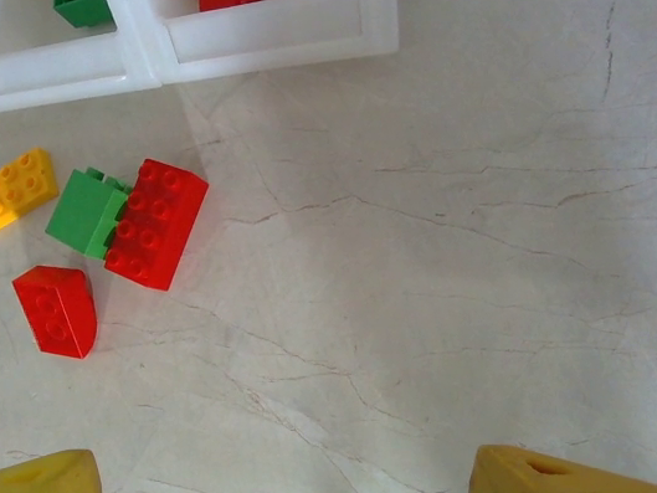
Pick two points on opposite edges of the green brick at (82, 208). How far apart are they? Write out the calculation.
True span: about 3.4 cm
Edge pixels: (59, 198), (116, 223)
Apparent span = sqrt((116 - 59)^2 + (223 - 198)^2) = 62 px
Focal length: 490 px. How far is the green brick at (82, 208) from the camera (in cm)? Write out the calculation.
Depth = focal length * true span / apparent span = 490 * 3.4 / 62 = 26.9 cm
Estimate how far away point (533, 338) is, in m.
0.205
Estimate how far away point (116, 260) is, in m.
0.253
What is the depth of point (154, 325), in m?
0.269
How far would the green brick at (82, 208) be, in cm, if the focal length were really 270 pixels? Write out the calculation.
Depth = focal length * true span / apparent span = 270 * 3.4 / 62 = 14.8 cm
